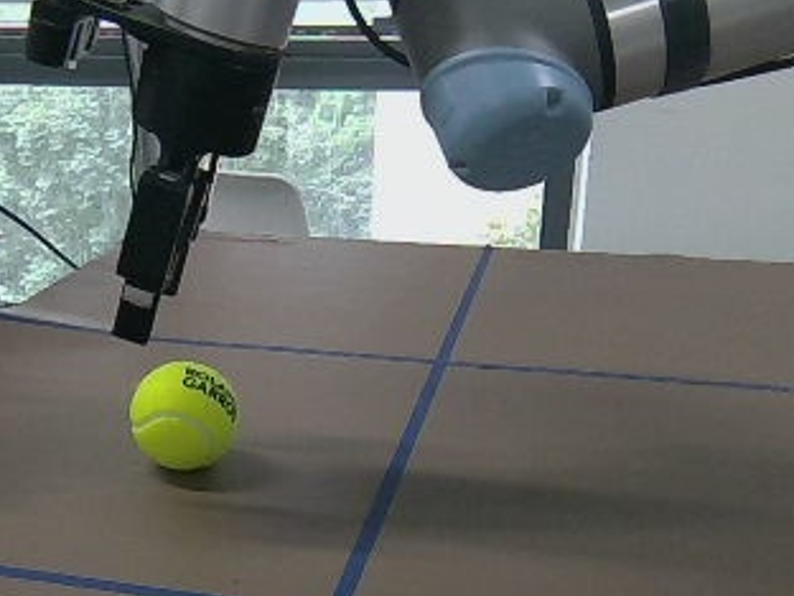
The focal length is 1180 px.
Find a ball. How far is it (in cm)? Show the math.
Location: (187, 408)
Opposite edges: (183, 362), (183, 469)
Size in pixels = 469 - 362 = 107 px
Real size ≈ 6.6 cm
Distance = focal length × real size / size in pixels = 1180 × 6.6 / 107 = 72.8 cm
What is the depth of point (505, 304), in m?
1.076
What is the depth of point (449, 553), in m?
0.648
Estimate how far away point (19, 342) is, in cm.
98.5
